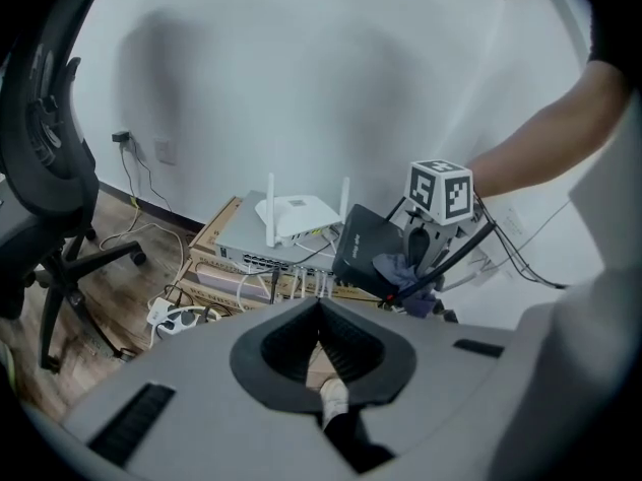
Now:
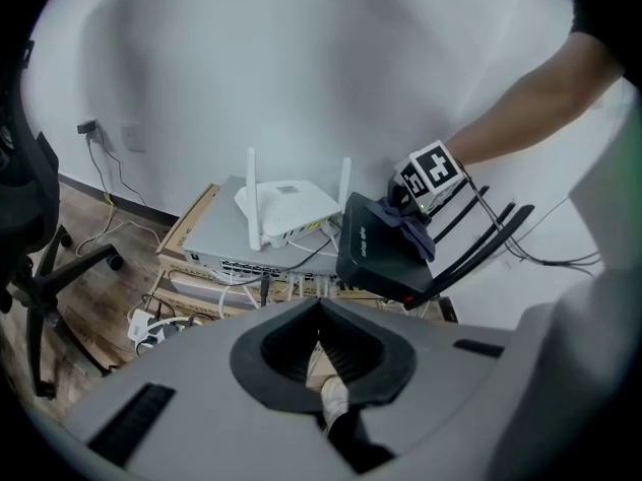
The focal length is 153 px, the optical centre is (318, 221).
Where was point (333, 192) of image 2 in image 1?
[336, 205]
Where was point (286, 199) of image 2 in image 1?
[296, 210]
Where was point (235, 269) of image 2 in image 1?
[253, 262]
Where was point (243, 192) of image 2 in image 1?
[263, 203]
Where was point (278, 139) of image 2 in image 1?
[291, 161]
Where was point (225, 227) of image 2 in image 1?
[247, 230]
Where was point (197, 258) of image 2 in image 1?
[225, 251]
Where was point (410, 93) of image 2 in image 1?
[402, 119]
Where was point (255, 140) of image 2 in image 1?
[272, 161]
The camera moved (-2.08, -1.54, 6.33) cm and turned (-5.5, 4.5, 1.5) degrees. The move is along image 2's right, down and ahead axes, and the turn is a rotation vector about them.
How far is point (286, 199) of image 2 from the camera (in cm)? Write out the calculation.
Same point in image 1: (296, 210)
Lens distortion: small
With the camera's turn undone = (296, 210) rotated by (5.5, -4.5, -1.5) degrees = (283, 196)
Shift in x = 283 - 286 = -3 px, too small to triangulate
Depth ~ 25.7 cm
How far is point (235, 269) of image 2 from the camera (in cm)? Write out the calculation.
Same point in image 1: (253, 262)
Lens distortion: too large to triangulate
Depth ~ 19.7 cm
